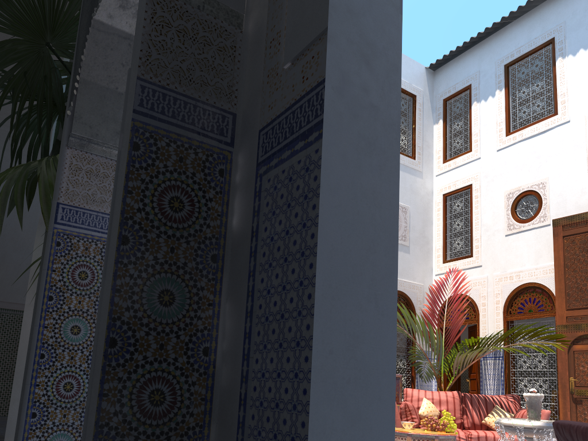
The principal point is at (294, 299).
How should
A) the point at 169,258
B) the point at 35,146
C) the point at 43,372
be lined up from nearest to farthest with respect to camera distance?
the point at 169,258 < the point at 43,372 < the point at 35,146

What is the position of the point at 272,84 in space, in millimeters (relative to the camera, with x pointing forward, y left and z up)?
(1186, 51, 509)

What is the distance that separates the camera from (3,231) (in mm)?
6441

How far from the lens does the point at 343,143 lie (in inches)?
28.2

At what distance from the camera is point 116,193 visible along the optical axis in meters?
1.11

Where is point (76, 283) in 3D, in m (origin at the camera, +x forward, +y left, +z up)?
(2.08, 0.90, 0.07)

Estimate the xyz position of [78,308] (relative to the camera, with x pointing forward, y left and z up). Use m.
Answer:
(2.08, 0.89, -0.03)

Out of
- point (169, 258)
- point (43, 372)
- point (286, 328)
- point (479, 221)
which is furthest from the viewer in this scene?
point (479, 221)

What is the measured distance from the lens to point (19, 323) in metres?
6.42

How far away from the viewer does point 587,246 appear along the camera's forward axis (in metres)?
5.03

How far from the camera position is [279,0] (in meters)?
1.22

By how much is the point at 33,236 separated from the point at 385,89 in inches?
271

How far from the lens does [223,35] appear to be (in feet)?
4.42

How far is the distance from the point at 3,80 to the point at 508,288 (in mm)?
5175

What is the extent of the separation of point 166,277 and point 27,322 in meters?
3.30

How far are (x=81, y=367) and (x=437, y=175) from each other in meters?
6.03

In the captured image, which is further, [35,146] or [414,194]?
[414,194]

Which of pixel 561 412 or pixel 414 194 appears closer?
pixel 561 412

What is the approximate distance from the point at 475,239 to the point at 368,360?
19.8 feet

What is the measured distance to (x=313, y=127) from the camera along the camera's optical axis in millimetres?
1004

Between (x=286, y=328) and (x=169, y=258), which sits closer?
(x=286, y=328)

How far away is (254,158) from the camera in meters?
1.24

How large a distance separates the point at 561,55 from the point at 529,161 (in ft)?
3.93
